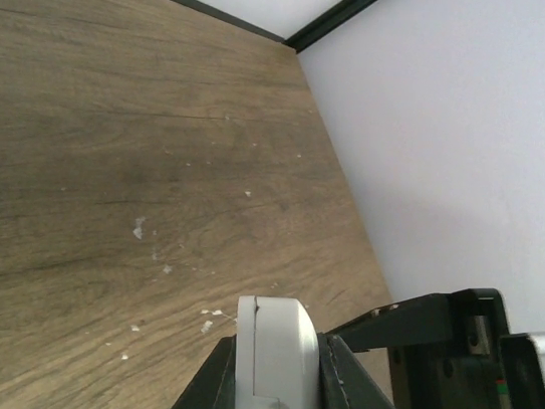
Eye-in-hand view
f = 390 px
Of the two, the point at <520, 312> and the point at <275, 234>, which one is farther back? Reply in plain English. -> Between the point at <520, 312> and the point at <275, 234>, the more distant from the lens is the point at <520, 312>.
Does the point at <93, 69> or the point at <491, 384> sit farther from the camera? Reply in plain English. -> Comparing how far the point at <93, 69> and the point at <491, 384> are from the camera, the farther is the point at <93, 69>.
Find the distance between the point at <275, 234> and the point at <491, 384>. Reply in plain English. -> The distance separating the point at <275, 234> and the point at <491, 384> is roughly 0.373 metres.
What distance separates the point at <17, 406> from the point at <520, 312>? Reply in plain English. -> Measured in 3D, the distance from the point at <17, 406> to the point at <520, 312> is 0.745 metres.
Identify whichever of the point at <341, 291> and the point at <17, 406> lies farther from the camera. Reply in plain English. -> Between the point at <341, 291> and the point at <17, 406>, the object deeper in the scene is the point at <341, 291>.
